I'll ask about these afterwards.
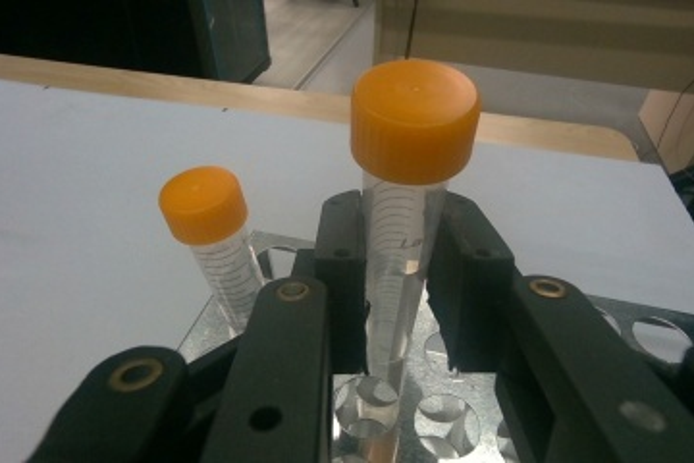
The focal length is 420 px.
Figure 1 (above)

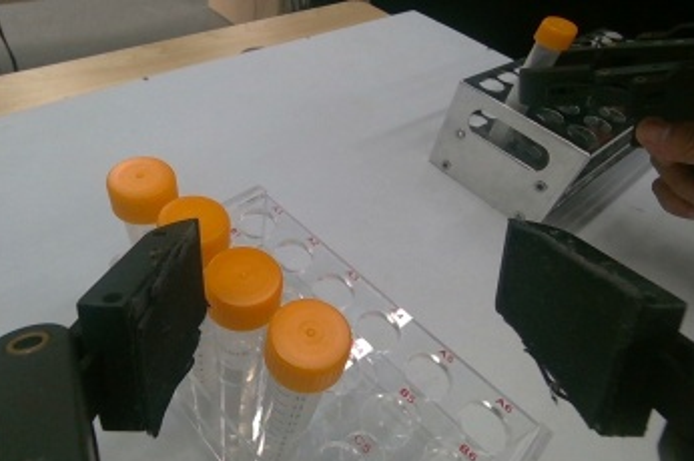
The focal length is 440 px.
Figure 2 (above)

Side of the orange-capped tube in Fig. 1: left.
